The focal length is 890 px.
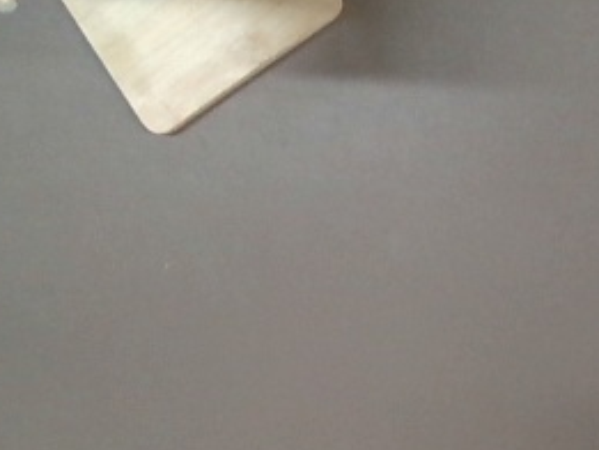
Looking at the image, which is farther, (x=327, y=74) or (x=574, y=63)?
(x=327, y=74)

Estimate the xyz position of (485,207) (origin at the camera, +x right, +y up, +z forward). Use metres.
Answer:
(0.126, 0.012, 0.595)

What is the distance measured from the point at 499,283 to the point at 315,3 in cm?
22.1

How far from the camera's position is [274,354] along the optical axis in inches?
25.18

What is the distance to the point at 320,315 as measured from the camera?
62.9cm

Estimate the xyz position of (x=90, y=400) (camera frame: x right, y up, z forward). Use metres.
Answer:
(-0.152, -0.131, 0.678)

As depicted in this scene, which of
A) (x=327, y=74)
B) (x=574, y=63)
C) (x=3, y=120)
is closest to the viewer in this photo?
(x=574, y=63)

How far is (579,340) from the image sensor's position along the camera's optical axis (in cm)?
58.3

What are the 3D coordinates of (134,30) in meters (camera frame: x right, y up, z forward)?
(-0.107, 0.128, 0.644)

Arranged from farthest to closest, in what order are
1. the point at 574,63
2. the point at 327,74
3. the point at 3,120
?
the point at 3,120, the point at 327,74, the point at 574,63

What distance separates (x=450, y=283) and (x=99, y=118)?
10.64 inches

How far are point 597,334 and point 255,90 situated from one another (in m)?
0.285

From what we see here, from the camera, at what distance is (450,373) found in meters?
0.607

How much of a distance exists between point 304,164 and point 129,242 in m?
0.139

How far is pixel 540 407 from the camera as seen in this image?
592 mm

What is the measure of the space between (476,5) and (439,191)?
12.3cm

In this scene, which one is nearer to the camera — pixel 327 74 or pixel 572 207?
pixel 572 207

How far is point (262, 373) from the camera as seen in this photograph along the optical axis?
0.643m

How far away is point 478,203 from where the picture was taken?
59.6 centimetres

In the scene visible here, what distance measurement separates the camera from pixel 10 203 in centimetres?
68.4

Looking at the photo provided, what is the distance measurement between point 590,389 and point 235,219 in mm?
274

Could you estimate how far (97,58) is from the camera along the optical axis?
2.166 feet

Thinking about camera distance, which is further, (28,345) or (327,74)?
(28,345)
